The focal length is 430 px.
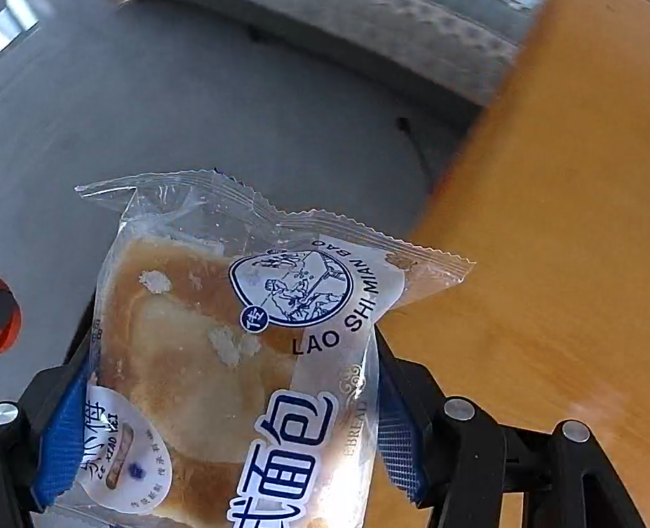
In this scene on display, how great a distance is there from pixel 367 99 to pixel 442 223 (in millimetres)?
987

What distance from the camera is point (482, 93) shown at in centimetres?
74.0

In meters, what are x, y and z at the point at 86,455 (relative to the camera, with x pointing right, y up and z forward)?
(-0.053, -0.048, 0.084)

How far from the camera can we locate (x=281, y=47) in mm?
1237

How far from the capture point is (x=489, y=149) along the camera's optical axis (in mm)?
262

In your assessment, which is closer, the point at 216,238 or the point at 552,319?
the point at 216,238

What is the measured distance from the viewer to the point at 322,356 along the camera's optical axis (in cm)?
9.6

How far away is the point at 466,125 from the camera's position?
87.9 cm

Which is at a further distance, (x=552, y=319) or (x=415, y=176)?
(x=415, y=176)

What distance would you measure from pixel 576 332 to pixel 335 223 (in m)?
0.181

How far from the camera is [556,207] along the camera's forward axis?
245 mm

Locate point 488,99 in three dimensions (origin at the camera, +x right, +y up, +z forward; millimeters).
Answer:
(325, 298, 740)

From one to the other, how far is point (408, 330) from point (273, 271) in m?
0.135

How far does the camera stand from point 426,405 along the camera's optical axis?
0.282 feet

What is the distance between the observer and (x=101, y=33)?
137.8cm

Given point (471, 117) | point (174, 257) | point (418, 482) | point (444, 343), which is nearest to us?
point (418, 482)

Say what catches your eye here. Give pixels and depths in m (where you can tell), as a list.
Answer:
- bread pack (239, 377): 0.093 m
- table (604, 181)

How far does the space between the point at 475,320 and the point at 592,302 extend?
0.265ft
